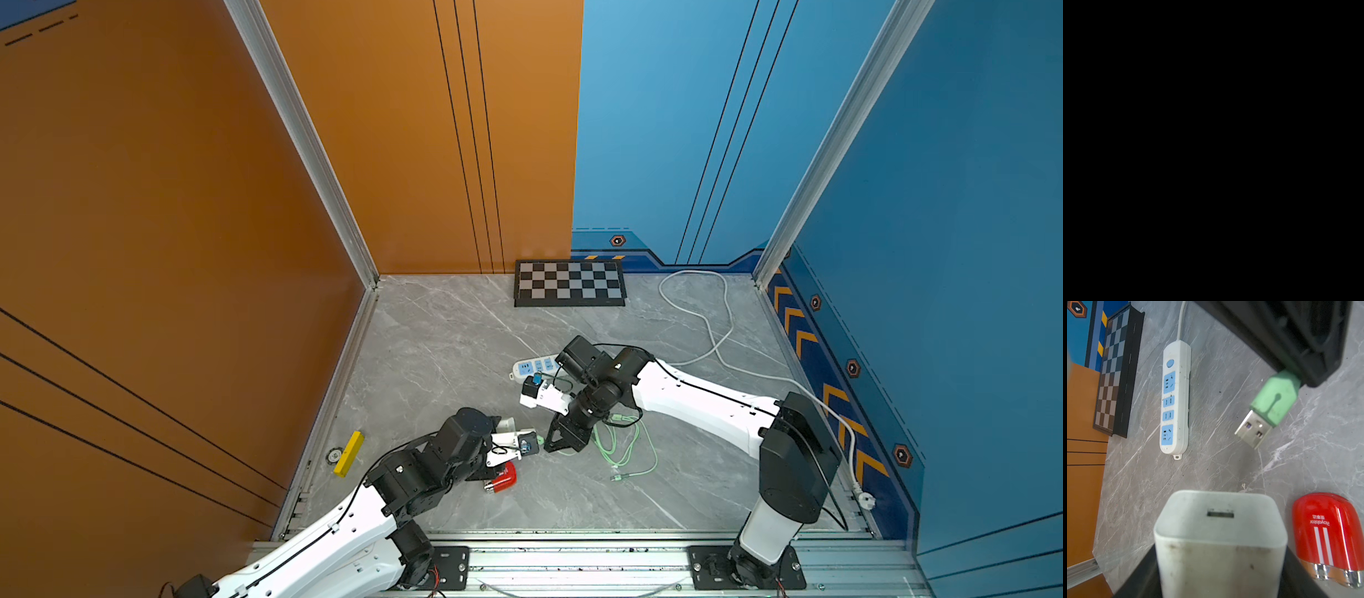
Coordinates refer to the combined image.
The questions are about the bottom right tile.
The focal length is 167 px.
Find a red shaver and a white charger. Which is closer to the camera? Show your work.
Red shaver: pixel (1326, 532), depth ≈ 14.3 cm
White charger: pixel (1220, 524), depth ≈ 7.0 cm
Depths: 7.0 < 14.3
Answer: white charger
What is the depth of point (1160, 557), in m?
0.066
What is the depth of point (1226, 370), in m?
0.260
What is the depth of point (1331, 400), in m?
0.175
